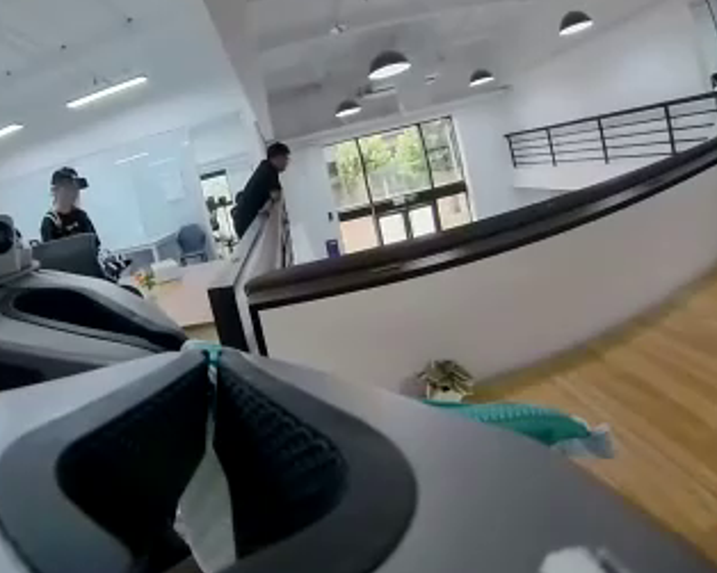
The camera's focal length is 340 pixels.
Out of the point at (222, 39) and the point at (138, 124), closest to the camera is the point at (222, 39).
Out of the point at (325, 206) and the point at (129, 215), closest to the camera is the point at (129, 215).
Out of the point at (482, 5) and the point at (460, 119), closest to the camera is the point at (482, 5).
